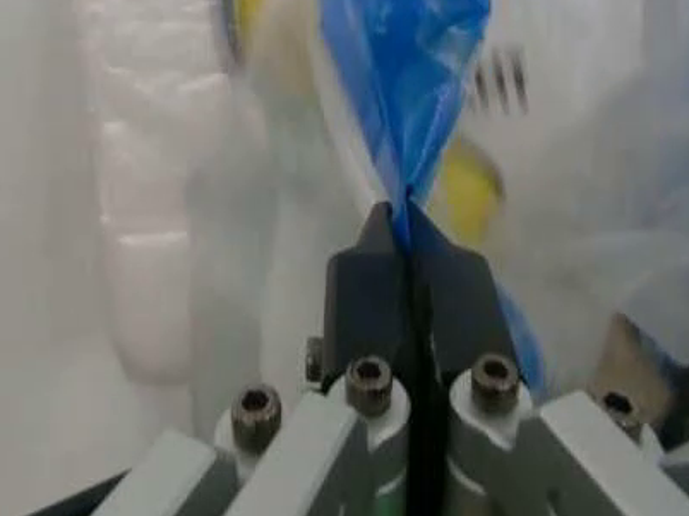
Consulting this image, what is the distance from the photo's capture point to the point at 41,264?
1.208 ft

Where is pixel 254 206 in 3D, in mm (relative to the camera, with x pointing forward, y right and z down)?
(339, -55, -24)

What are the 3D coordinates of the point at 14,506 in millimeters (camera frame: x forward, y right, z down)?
(446, -263, 148)

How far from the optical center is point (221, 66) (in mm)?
305

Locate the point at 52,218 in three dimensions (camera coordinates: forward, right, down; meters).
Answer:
(0.357, -0.188, -0.019)

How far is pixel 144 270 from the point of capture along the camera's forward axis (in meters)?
0.34

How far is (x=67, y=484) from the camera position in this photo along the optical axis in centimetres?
46.2

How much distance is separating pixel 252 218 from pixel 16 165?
144 millimetres

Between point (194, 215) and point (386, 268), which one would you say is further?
point (194, 215)

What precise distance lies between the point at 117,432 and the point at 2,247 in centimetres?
15.5

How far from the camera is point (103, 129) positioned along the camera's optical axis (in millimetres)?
312

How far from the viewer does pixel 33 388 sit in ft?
1.33

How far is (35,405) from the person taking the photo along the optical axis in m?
0.41

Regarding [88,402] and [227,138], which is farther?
[88,402]

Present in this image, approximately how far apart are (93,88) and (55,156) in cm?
5.9

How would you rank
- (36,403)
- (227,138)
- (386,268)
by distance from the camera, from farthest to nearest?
(36,403)
(227,138)
(386,268)

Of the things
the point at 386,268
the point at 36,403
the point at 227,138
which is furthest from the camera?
the point at 36,403

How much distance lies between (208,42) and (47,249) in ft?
0.53

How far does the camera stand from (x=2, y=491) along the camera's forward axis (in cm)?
43.5

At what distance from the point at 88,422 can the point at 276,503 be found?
42.4 cm

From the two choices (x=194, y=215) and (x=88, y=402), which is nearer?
(x=194, y=215)

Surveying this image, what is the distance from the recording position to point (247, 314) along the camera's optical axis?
14.49 inches
